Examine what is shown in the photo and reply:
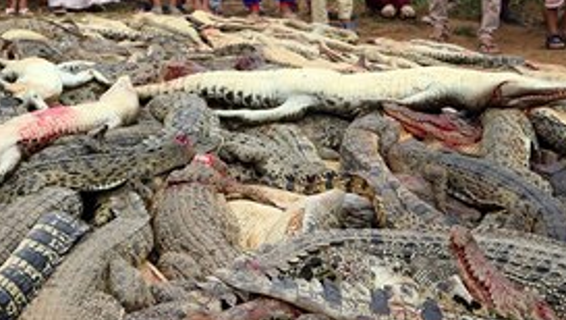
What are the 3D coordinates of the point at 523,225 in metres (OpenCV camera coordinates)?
(0.92, 0.25, 3.99)

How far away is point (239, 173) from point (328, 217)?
31.9 inches

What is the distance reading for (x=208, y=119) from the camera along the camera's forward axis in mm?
5100

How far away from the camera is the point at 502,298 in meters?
3.03

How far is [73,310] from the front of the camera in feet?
10.8

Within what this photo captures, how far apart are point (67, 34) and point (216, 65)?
1.71 m

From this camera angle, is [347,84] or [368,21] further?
[368,21]

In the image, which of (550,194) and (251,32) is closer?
(550,194)

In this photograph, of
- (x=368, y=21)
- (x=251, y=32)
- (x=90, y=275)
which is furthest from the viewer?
(x=368, y=21)

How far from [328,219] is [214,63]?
260cm

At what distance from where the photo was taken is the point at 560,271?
10.5 feet

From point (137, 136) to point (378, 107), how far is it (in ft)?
4.38

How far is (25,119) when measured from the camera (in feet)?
15.3

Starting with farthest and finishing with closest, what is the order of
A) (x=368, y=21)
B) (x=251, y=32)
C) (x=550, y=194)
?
(x=368, y=21)
(x=251, y=32)
(x=550, y=194)

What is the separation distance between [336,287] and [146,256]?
1060 millimetres

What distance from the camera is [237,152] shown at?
4.91m

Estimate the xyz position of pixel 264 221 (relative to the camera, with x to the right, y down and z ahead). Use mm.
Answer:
(-81, 256, 4222)

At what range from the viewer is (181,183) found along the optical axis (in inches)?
170

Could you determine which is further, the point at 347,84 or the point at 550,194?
the point at 347,84

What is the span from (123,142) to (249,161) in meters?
0.62

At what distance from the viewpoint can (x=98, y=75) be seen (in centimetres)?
587

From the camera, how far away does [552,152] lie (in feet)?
16.6

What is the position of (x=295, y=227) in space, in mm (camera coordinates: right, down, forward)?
(46, 267, 4011)
